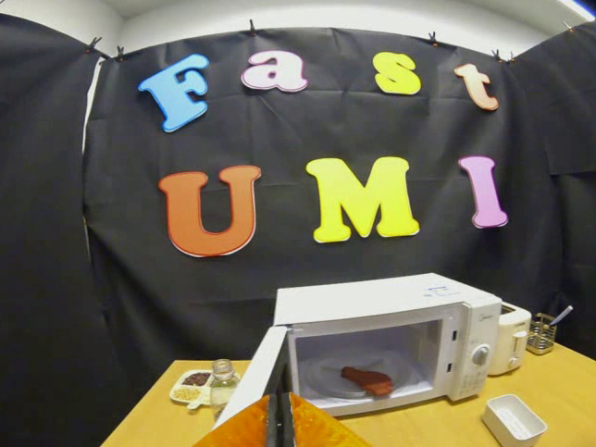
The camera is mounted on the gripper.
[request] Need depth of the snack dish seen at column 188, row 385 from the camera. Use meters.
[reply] 0.543 meters
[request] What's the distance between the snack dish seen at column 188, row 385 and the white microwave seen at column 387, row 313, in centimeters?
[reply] 48.6 centimeters
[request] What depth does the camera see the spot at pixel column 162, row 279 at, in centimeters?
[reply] 77.7 centimeters
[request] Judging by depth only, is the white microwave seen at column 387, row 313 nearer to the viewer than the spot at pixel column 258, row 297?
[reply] Yes
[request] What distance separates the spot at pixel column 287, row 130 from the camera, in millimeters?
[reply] 905 millimeters
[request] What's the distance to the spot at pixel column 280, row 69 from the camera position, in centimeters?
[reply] 92.4 centimeters
